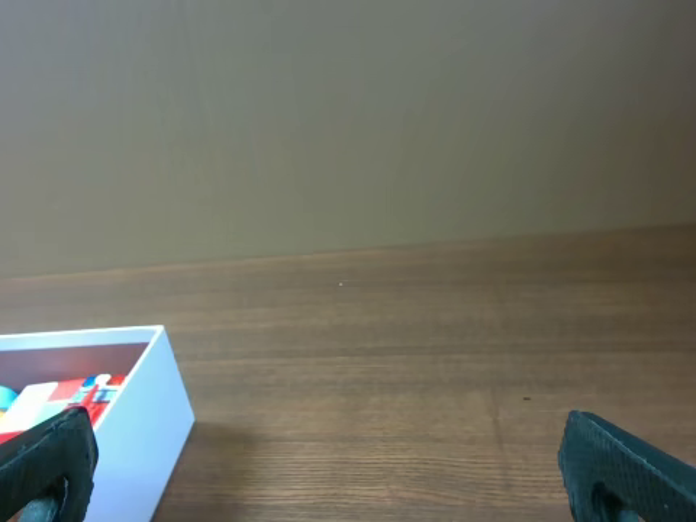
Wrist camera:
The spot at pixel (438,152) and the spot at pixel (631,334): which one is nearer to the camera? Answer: the spot at pixel (631,334)
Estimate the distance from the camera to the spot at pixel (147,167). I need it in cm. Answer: about 59.8 cm
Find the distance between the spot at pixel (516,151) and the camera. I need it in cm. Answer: about 56.8 cm
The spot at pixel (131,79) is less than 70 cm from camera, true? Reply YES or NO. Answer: YES
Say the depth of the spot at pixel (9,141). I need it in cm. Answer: about 59.1 cm
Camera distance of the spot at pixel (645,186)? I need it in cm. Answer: about 58.1 cm
